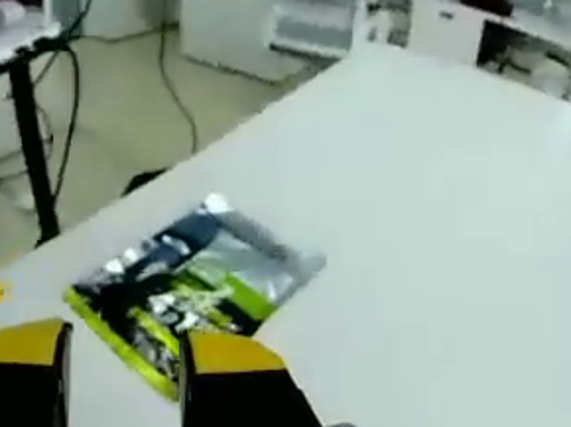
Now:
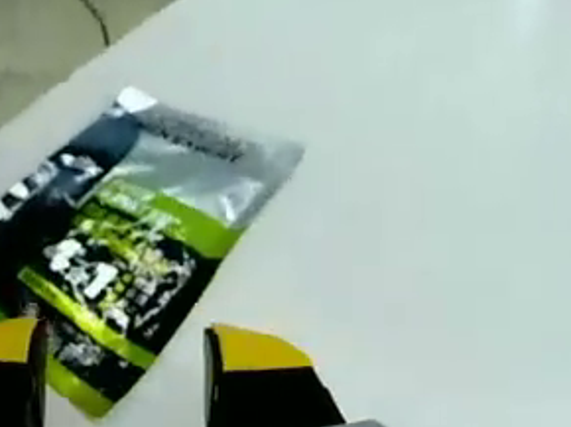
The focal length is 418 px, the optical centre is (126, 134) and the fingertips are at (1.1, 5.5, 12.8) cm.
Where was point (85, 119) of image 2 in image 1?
[179, 212]
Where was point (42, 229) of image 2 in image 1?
[146, 286]
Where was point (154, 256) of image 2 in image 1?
[218, 314]
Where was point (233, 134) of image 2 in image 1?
[280, 242]
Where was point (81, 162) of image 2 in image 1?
[177, 243]
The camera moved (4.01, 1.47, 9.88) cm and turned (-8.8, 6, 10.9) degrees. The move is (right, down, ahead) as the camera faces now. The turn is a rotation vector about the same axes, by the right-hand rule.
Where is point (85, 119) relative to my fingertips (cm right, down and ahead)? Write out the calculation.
Match in image 1: (179, 212)
Lens distortion: small
Without the rotation = (179, 212) rotated by (8.8, -6, -10.9) degrees = (142, 140)
Shift in x = 142 − 85 = 57 px
Pixels from centre = 142 − 126 = 16 px
Depth = (focal length × move right − pixels from centre × move ahead) / shift = (418 × 4.01 − 16 × 9.88) / 57 = (1676.18 − 158.08) / 57 = 1518.1 / 57 = 26.6 cm
Right of the camera = (x − centre x) × depth / focal length = (85 − 126) × 26.6 / 418 = -2.6 cm
Down from the camera = (y − centre y) × depth / focal length = (119 − 134) × 26.6 / 418 = -1.0 cm
From the fingertips = (right, down, depth) − fingertips = (-2.6, -1.0, 26.6) − (1.1, 5.5, 12.8) = (-3.7, -6.5, 13.8) cm
Is that point where the fingertips would close? no
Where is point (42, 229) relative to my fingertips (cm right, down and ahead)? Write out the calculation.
Match in image 1: (146, 286)
Lens distortion: too large to triangulate
Estimated depth ≈ 19.0 cm
Right of the camera ≈ -3.9 cm
Down from the camera ≈ 4.5 cm
From the fingertips = (right, down, depth) − fingertips = (-3.9, 4.5, 19.0) − (1.1, 5.5, 12.8) = (-5.0, -1.0, 6.2) cm
Is that point where the fingertips would close? no
